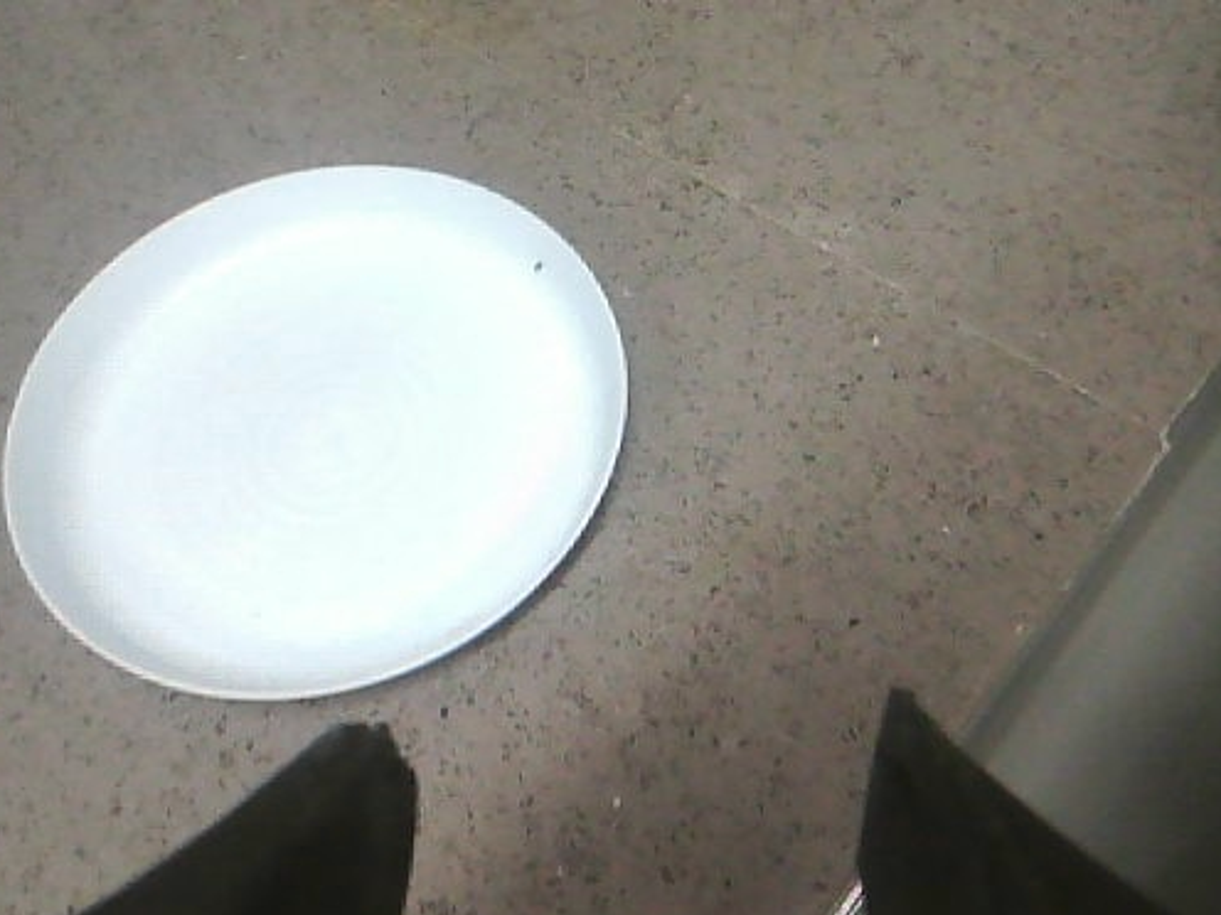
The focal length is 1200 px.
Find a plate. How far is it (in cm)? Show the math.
Location: (316, 431)
Endpoints: (28, 576), (600, 290)
Apparent size = sqrt((600 - 28)**2 + (576 - 290)**2) = 640 px
Real size ~ 18.2 cm
Depth = focal length * real size / apparent size = 1200 * 18.2 / 640 = 34.1 cm
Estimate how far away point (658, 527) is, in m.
0.349
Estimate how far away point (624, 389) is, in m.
0.353
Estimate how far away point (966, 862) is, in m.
0.097
